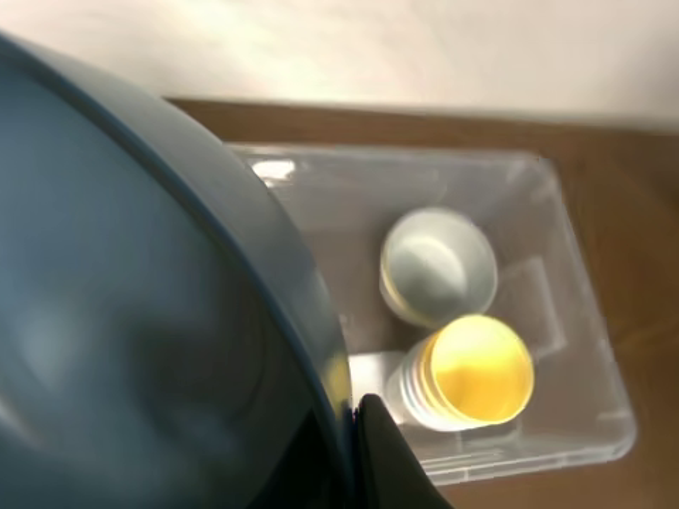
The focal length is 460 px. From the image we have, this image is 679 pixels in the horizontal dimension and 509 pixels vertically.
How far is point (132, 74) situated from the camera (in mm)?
502

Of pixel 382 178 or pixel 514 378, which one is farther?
pixel 382 178

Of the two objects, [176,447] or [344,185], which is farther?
[344,185]

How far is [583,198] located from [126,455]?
64.1cm

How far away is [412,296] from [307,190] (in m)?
0.151

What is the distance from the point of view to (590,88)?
0.614 meters

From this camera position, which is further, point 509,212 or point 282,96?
point 282,96

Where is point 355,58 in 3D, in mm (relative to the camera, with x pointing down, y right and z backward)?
(-220, 18, -515)

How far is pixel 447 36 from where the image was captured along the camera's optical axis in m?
0.498

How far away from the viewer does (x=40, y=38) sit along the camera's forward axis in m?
0.447

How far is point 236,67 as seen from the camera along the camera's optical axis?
508mm

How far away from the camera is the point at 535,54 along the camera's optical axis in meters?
0.541

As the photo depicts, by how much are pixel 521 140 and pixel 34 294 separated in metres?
0.634

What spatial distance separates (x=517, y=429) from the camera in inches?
18.52

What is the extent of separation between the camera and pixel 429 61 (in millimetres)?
532

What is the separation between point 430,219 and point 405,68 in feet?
0.645

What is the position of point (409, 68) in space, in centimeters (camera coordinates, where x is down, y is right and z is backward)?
(-21.8, 8.2, -53.9)

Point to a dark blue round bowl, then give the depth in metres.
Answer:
(68, 311), 0.139 metres
